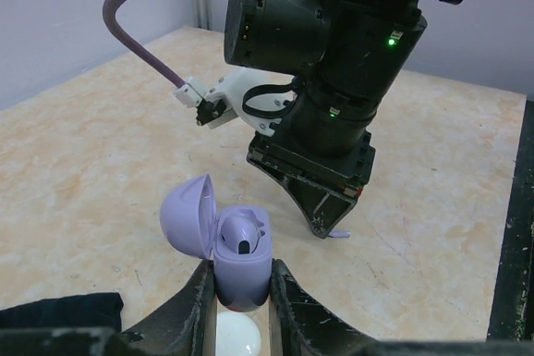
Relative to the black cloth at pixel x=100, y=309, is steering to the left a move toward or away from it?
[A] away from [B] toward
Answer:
B
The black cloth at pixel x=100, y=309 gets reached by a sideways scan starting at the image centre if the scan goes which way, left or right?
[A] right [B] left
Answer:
B
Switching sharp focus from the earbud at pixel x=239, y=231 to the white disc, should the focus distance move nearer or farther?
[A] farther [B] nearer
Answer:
A
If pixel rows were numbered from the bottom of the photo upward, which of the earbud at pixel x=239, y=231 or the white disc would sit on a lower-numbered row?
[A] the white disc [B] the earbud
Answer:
A
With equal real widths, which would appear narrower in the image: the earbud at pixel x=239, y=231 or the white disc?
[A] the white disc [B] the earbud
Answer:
A
